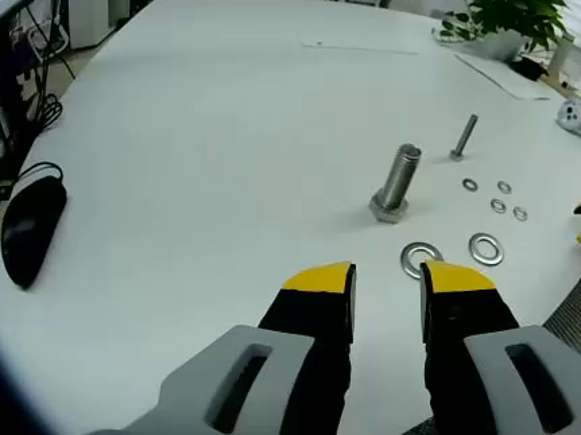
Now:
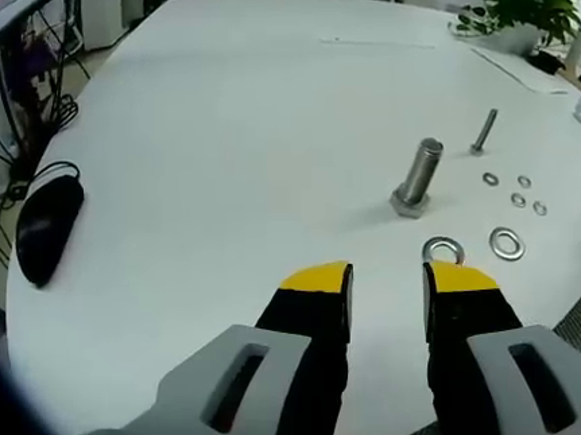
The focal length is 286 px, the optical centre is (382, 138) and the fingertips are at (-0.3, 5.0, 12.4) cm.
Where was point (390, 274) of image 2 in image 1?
[378, 277]
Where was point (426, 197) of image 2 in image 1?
[404, 202]
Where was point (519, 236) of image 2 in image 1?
[499, 241]
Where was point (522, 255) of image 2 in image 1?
[501, 260]
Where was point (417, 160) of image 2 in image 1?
[395, 166]
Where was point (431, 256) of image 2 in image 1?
[409, 262]
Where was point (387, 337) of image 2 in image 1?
[379, 339]
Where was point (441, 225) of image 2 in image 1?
[419, 231]
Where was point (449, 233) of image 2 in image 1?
[428, 239]
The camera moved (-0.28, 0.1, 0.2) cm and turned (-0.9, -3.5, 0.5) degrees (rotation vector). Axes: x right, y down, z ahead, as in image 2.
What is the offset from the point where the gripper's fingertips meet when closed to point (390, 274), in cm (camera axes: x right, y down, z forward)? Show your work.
Match in image 1: (378, 277)
Lens distortion: too large to triangulate
Depth by eye ≈ 18.8 cm
Right of the camera ≈ 0.5 cm
Down from the camera ≈ 9.7 cm
Offset = (right, down, depth) - fingertips = (0.5, 9.7, 18.8) - (-0.3, 5.0, 12.4) = (0.8, 4.7, 6.4) cm
Between the fingers? no
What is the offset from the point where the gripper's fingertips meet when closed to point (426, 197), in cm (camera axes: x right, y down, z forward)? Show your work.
Match in image 1: (404, 202)
Lens distortion: small
Without the rotation = (404, 202) rotated by (0.9, 3.5, -0.5) degrees = (422, 197)
Disparity in x = 422 - 426 = -4 px, too small to triangulate
Depth by eye ≈ 24.4 cm
Right of the camera ≈ 3.8 cm
Down from the camera ≈ 5.2 cm
Offset = (right, down, depth) - fingertips = (3.8, 5.2, 24.4) - (-0.3, 5.0, 12.4) = (4.1, 0.2, 12.0) cm
Between the fingers? no
